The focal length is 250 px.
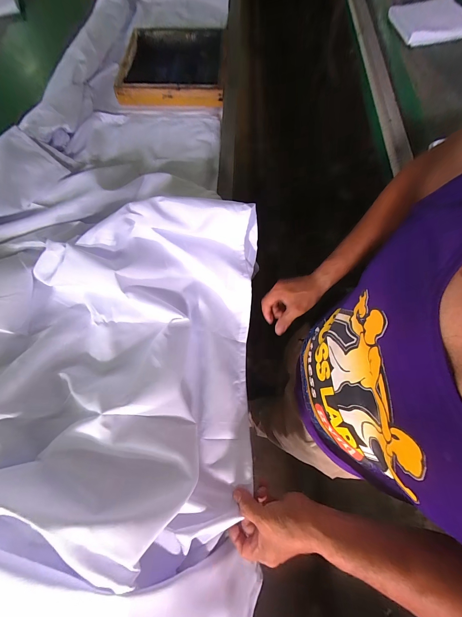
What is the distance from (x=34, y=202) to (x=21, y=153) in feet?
0.37

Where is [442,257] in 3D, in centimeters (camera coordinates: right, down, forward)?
(17.0, -4.1, 20.0)

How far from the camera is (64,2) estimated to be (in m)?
0.80

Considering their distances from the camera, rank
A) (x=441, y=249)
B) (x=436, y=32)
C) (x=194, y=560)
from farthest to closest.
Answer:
1. (x=436, y=32)
2. (x=194, y=560)
3. (x=441, y=249)

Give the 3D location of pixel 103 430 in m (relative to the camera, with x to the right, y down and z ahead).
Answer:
(-0.187, 0.179, 0.364)

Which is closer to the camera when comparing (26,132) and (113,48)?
(26,132)

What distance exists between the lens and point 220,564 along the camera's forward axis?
377mm

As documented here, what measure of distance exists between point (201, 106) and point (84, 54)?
36.1 centimetres

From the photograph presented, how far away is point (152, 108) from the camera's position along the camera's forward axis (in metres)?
0.73

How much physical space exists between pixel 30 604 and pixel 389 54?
63.08 inches

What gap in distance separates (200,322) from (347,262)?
0.970 ft

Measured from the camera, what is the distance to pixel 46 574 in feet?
1.02

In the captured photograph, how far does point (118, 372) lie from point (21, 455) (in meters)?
0.19

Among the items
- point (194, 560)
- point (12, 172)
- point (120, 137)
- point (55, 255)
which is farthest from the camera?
point (120, 137)

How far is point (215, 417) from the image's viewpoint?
44.0 cm

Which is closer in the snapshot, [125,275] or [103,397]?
[103,397]

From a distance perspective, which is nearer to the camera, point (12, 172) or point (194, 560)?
point (194, 560)

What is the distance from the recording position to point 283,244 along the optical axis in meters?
1.84

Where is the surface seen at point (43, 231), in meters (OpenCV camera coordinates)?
(-0.409, -0.167, 0.543)

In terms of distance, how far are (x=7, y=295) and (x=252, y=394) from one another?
39.59 inches

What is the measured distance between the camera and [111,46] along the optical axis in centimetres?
89.2

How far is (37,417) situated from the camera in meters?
0.43

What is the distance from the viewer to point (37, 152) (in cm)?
59.8
